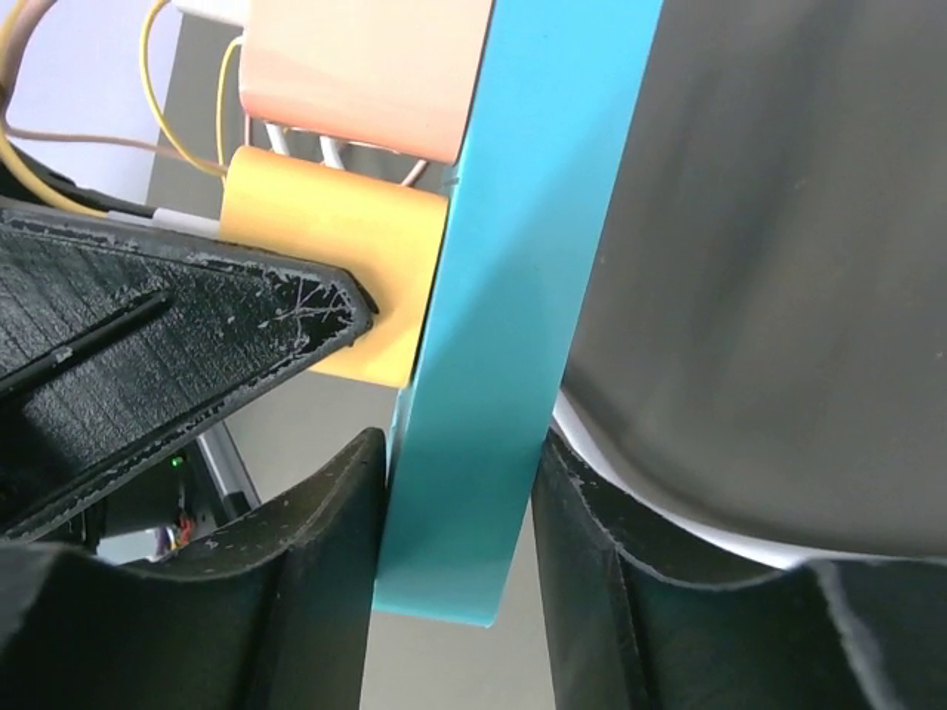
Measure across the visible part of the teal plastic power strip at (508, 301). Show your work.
Physical size: about 2.8 cm
Opposite edges: (435, 284), (576, 318)
Apparent size = sqrt((576 - 435)^2 + (318 - 284)^2) = 145 px
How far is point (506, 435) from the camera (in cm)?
11.8
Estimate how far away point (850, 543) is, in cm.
14.4
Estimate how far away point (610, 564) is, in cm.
6.8
